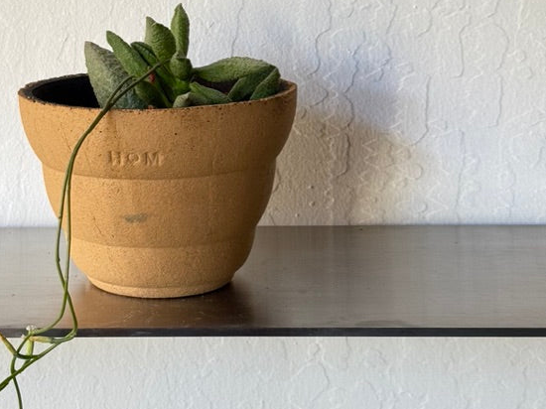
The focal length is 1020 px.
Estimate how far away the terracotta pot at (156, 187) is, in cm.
49.7
